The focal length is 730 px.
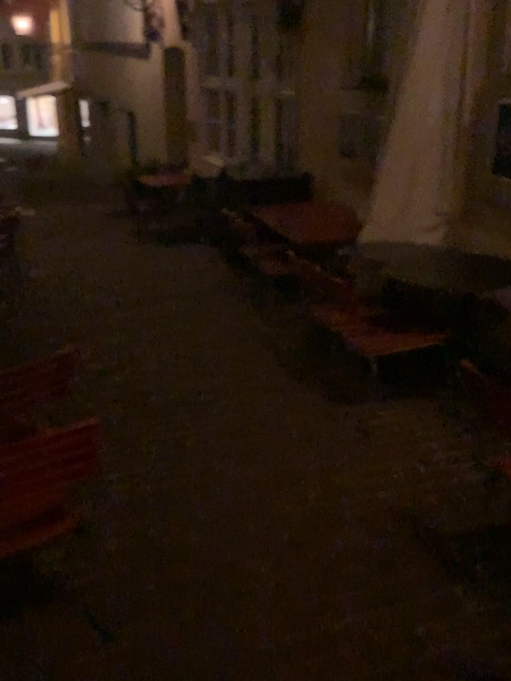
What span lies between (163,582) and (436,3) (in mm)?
3487

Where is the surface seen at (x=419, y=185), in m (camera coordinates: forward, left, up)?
(4.37, -0.99, 0.94)

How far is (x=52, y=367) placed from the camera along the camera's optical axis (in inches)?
96.6

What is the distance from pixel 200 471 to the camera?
128 inches

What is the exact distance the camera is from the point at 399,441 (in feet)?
11.3

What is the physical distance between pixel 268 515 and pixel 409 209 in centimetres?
234

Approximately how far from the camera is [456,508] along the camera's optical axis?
112 inches

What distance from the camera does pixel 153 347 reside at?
16.2 ft

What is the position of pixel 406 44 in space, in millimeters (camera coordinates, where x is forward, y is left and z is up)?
(4235, -886, 1743)

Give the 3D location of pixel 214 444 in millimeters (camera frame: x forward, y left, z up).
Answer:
(3503, 199, -501)

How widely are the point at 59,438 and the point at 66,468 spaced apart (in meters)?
0.10

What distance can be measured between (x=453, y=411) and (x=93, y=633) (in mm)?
2157

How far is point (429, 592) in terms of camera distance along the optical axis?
2351 mm

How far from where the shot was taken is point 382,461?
3.25m

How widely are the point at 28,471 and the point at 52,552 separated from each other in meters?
0.79

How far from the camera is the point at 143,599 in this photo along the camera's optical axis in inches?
94.2

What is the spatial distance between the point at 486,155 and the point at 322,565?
2.90m

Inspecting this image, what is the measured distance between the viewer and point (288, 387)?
4.18m
